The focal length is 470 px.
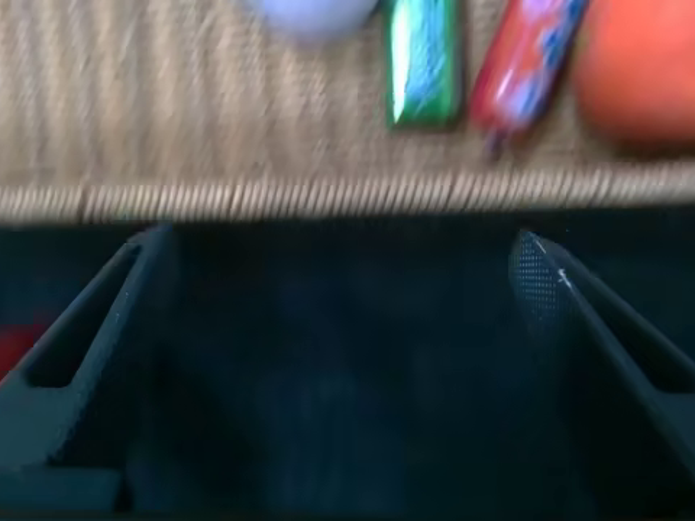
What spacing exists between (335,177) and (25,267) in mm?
164

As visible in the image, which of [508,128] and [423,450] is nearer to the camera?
[508,128]

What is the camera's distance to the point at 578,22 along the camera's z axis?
0.19 meters

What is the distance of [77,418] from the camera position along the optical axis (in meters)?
0.07

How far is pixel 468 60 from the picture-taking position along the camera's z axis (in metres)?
0.21

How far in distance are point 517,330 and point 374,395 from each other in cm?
7.6

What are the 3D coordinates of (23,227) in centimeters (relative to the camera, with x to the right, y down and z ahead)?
(-16.4, -1.7, 22.4)

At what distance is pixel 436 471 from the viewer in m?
0.24

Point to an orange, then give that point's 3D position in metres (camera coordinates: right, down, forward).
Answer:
[681,64], at (0.105, -0.062, 0.157)

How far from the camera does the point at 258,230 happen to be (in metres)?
0.23

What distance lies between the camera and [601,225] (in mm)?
226

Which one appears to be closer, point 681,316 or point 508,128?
point 508,128

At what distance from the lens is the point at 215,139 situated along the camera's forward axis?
219mm

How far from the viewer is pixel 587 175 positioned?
16.8 cm

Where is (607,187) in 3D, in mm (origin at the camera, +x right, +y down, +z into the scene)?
(88, -25, 168)

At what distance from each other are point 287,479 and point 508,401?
11.7cm

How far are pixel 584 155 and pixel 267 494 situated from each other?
22.4cm
